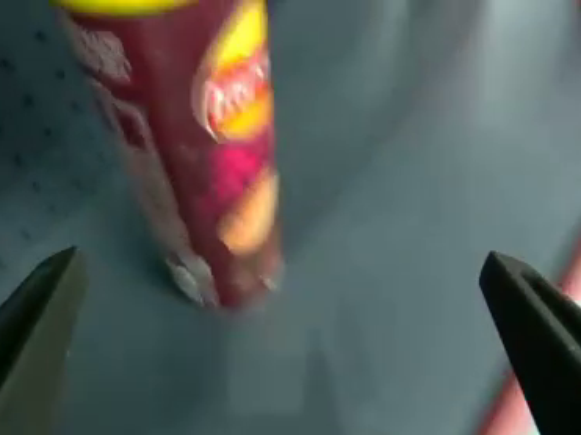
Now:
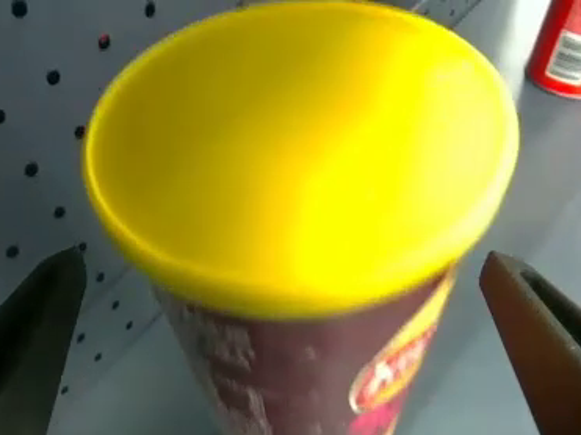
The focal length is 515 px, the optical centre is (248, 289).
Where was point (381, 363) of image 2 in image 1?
[211, 81]
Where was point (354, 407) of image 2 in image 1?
[208, 129]
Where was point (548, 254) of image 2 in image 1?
[422, 109]
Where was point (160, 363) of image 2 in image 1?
[105, 215]
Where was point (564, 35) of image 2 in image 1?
out of view
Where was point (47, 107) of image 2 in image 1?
out of view
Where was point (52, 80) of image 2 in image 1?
out of view
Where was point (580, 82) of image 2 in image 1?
out of view
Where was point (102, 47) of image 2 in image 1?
out of view
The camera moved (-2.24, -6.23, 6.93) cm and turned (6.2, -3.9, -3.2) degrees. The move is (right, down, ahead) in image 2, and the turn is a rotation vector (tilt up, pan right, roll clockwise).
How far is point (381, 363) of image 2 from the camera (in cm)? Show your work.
Match in image 1: (211, 81)
Lens distortion: small
Without the rotation = (211, 81) rotated by (-6.2, 3.9, 3.2) degrees = (257, 143)
Parallax in y = 143 − 363 = -220 px
Pixels from centre = 143 − 289 = -146 px
Depth = (focal length × move down − pixels from centre × move ahead) ÷ parallax = (515 × (-6.23) − (-146) × 6.93) ÷ (-220) = (-3208.45 − (-1011.78)) ÷ (-220) = -2196.67 ÷ (-220) = 10.0 cm
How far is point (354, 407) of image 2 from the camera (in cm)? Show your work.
Match in image 1: (208, 129)
Lens distortion: small
Without the rotation = (208, 129) rotated by (-6.2, 3.9, 3.2) degrees = (251, 188)
Parallax in y = 188 − 407 = -219 px
Pixels from centre = 188 − 289 = -101 px
Depth = (focal length × move down − pixels from centre × move ahead) ÷ parallax = (515 × (-6.23) − (-101) × 6.93) ÷ (-219) = (-3208.45 − (-699.93)) ÷ (-219) = -2508.52 ÷ (-219) = 11.5 cm
